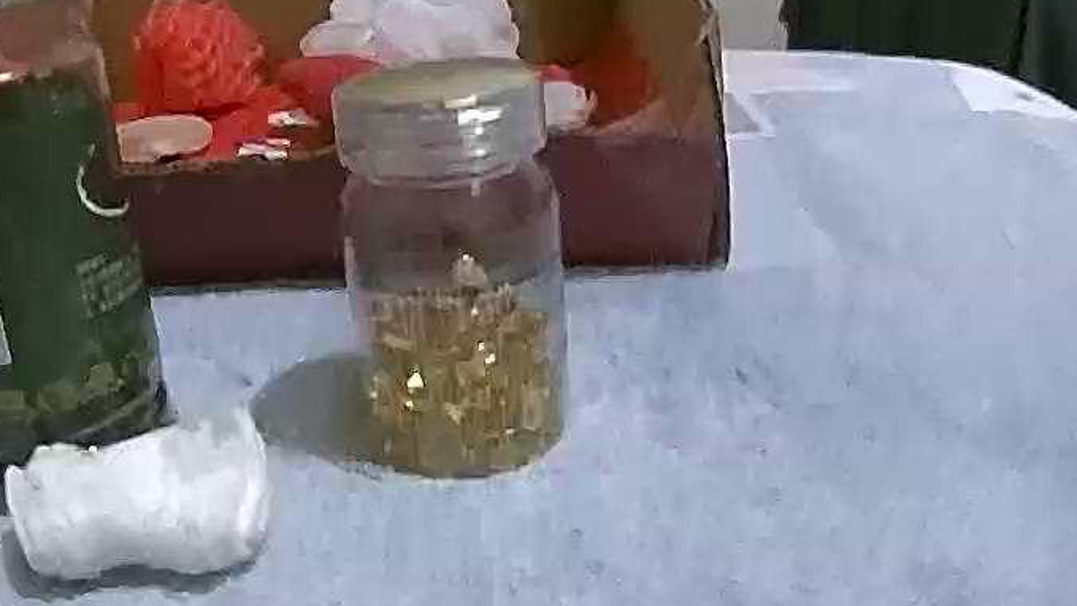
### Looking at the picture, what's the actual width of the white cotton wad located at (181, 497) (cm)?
about 2.4 cm

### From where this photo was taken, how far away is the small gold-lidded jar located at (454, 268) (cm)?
about 18.0 cm

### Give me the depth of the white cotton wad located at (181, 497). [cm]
about 17.2 cm

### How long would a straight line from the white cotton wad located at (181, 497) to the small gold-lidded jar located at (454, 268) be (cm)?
about 6.5 cm

